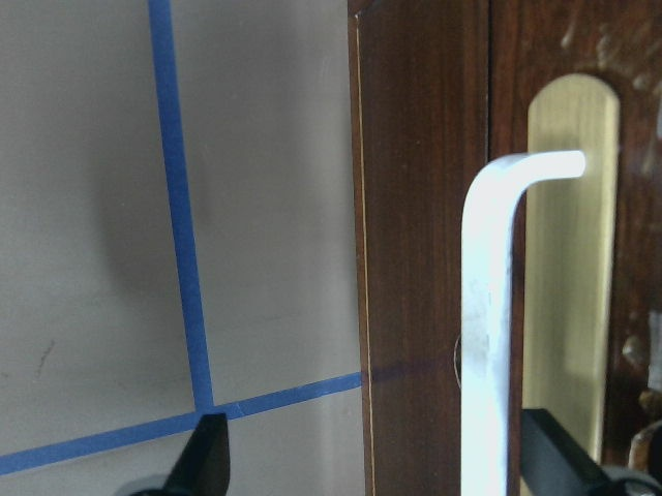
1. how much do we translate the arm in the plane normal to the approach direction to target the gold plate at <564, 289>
2.2 inches right and 1.9 inches up.
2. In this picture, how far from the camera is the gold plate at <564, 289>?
~5.6 inches.
